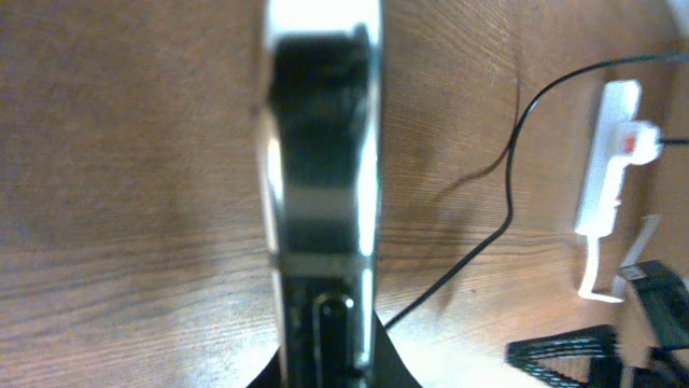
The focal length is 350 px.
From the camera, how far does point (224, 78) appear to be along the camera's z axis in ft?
0.54

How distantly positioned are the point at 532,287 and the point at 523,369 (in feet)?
0.48

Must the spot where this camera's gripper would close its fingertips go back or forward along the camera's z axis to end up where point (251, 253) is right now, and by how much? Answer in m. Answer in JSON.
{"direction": "forward", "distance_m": 0.087}

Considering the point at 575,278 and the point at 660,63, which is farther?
the point at 660,63

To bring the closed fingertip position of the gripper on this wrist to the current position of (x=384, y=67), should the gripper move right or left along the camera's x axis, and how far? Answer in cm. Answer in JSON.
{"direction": "right", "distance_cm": 2.7}

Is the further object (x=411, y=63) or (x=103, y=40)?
(x=411, y=63)

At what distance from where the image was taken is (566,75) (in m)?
0.40

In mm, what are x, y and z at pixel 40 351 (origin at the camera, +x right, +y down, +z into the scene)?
(-117, 61, 133)

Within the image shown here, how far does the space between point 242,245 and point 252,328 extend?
48 millimetres

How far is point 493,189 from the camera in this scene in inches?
12.92

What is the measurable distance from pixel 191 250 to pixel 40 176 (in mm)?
63

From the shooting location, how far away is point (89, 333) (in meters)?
0.14

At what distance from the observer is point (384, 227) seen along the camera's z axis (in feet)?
0.80

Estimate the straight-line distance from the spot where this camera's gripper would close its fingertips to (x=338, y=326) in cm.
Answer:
3.9

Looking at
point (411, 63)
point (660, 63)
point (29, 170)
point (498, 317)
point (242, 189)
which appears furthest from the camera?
point (660, 63)

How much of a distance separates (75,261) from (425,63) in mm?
232

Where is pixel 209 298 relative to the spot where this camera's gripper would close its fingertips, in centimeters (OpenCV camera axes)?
(-6.6, 1.7, 7.6)

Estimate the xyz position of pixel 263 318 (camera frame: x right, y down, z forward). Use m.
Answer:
(-0.045, 0.068, 0.192)

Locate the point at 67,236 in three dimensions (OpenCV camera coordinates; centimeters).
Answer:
(-10.8, 1.6, 13.4)

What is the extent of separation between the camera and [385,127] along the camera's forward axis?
232 millimetres

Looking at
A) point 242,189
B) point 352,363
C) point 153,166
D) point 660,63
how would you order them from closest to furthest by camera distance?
point 352,363
point 153,166
point 242,189
point 660,63

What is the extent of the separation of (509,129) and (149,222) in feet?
1.02

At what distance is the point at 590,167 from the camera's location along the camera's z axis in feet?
1.54

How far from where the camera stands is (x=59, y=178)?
13.0cm

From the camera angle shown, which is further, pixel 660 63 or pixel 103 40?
pixel 660 63

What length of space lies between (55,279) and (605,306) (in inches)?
30.72

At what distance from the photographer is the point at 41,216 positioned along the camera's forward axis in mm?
128
